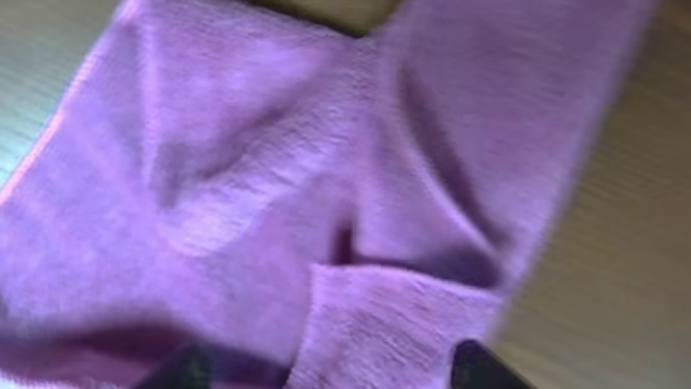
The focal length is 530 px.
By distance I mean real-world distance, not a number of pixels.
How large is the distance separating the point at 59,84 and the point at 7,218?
0.191ft

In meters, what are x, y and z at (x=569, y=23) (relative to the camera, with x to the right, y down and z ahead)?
(0.083, -0.064, 0.200)

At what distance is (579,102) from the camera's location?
0.205m

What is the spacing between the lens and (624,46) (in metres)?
0.206

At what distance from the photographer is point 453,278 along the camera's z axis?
208 mm

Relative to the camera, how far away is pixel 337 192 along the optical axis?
0.208m

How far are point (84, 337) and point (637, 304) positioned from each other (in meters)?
0.244

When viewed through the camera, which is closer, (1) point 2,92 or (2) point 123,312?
(1) point 2,92

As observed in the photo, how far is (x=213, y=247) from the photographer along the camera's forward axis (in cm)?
21.3

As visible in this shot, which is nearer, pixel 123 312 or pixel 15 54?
pixel 15 54

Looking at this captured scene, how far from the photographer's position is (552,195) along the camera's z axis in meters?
0.211

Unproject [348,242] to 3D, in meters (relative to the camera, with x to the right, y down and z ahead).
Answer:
(0.001, 0.019, 0.211)

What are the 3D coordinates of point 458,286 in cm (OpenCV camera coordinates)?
(4.3, 3.6, 20.8)

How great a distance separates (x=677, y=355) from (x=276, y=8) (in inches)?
9.45

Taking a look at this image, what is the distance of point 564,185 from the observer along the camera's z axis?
0.743 feet

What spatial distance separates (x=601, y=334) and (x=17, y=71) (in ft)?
0.887

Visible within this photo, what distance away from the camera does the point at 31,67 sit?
0.191 meters

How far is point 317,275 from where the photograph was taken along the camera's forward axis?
0.214 metres

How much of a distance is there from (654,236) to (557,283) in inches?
1.84
